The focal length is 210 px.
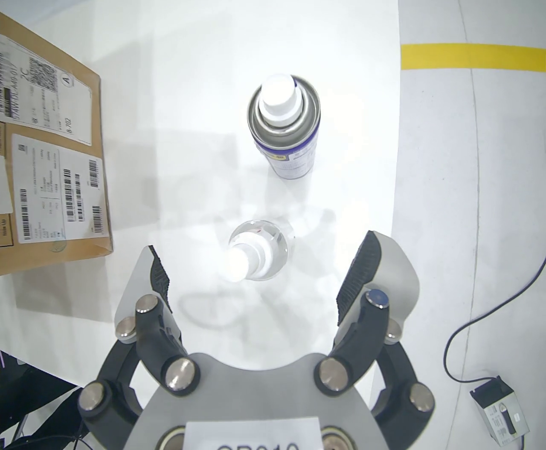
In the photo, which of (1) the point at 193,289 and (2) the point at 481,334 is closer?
(1) the point at 193,289

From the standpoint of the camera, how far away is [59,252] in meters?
0.204

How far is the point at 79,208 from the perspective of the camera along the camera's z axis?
0.227 m

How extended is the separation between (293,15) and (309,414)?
0.308 metres

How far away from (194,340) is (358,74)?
1.127 ft

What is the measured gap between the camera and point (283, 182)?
0.705 feet

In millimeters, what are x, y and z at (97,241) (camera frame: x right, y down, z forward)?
(-210, 20, 247)

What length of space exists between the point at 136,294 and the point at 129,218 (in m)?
0.212

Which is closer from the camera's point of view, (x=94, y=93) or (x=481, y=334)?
(x=94, y=93)

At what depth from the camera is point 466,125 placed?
0.627m

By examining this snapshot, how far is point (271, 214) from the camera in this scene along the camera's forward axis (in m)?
0.220

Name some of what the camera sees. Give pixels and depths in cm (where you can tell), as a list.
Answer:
- metal spray can (283, 127): 11.4 cm
- clear bottle (257, 254)
- white table (192, 106): 22.9 cm

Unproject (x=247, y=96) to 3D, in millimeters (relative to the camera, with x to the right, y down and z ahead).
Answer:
(-23, -138, 215)

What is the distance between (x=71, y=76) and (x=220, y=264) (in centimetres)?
27.8

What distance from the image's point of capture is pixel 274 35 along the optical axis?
20.5 centimetres

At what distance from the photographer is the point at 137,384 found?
27.3cm

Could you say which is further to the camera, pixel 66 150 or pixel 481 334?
pixel 481 334

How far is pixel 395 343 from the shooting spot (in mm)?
79
